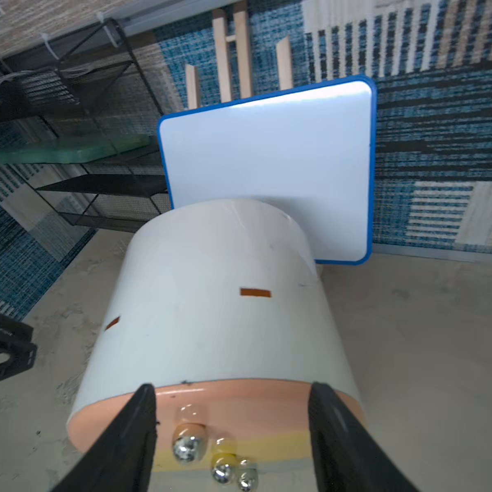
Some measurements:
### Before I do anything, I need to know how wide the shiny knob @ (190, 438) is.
21 mm

